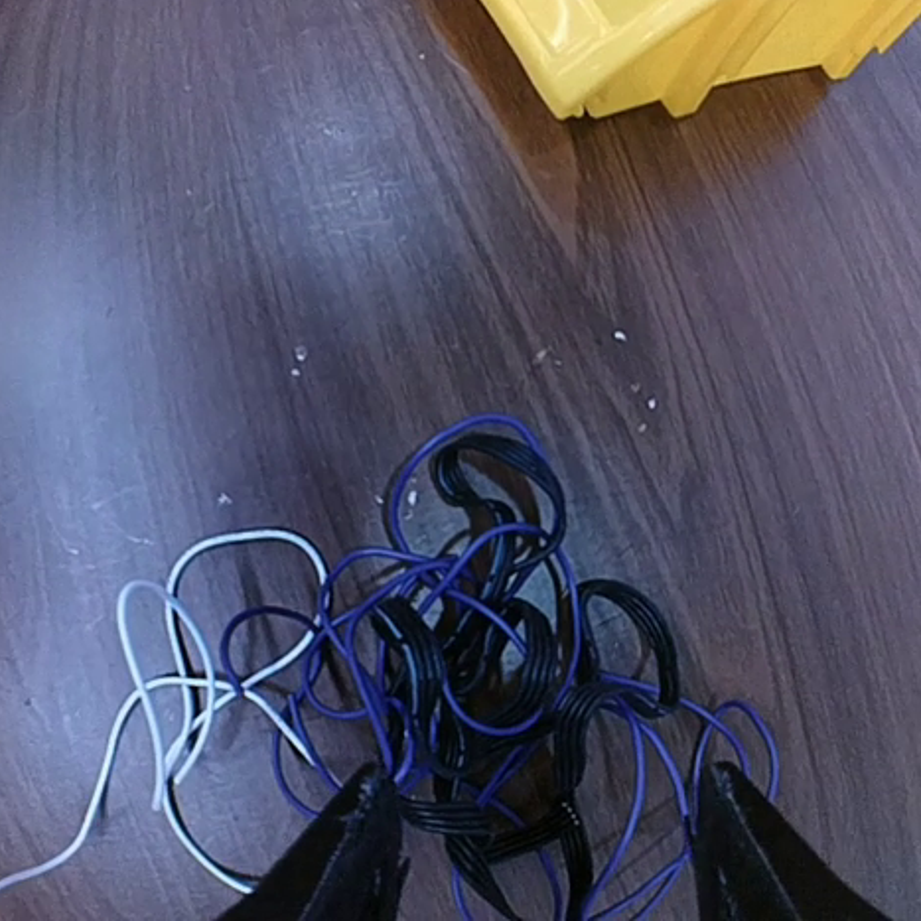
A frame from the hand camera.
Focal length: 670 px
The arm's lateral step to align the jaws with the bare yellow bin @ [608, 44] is two centimetres to the right.
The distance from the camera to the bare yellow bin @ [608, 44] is sixteen centimetres.
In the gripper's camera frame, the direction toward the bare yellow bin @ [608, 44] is up.
